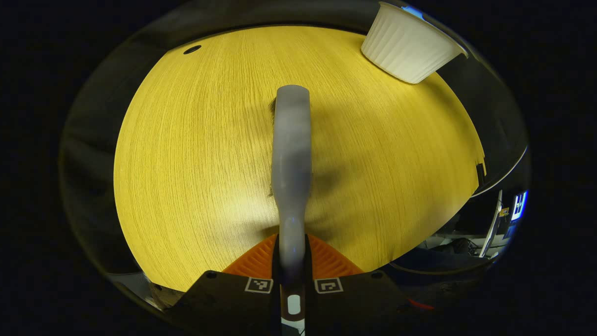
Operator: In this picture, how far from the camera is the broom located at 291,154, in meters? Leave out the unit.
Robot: 0.118
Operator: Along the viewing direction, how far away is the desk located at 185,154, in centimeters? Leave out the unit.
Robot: 15.7
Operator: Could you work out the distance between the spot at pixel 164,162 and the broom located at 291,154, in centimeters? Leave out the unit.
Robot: 17.0
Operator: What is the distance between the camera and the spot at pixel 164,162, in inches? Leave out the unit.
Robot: 5.9
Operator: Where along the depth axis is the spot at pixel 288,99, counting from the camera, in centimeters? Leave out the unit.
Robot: 12.5
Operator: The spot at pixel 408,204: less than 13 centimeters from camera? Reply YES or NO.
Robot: NO
